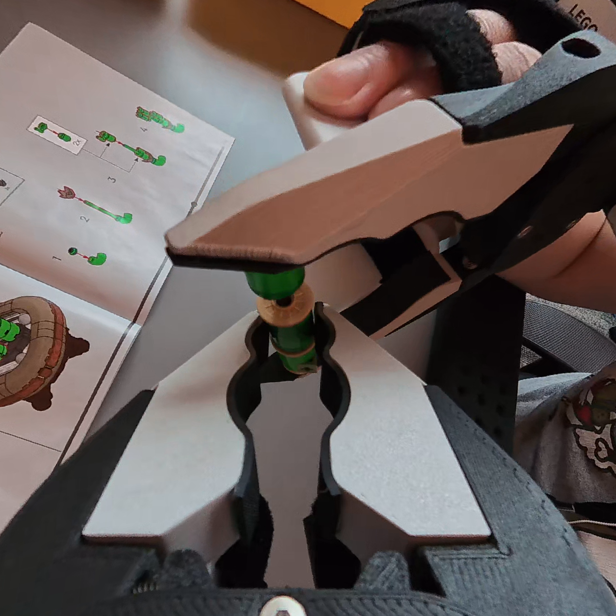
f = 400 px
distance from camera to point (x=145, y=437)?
7.8 cm
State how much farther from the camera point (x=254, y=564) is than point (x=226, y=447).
17.6 cm
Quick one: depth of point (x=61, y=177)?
29.4 cm
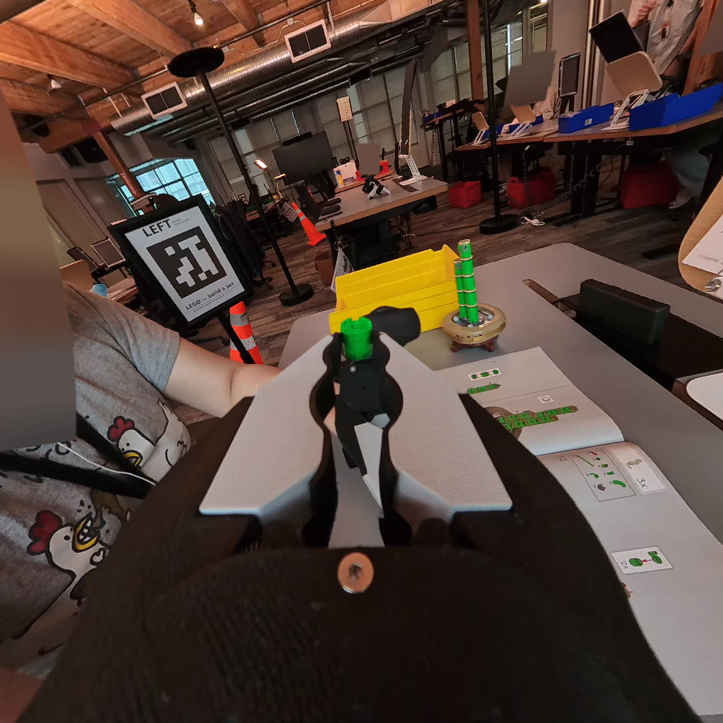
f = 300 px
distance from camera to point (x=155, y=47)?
419.7 cm
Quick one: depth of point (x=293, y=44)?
466.0 cm
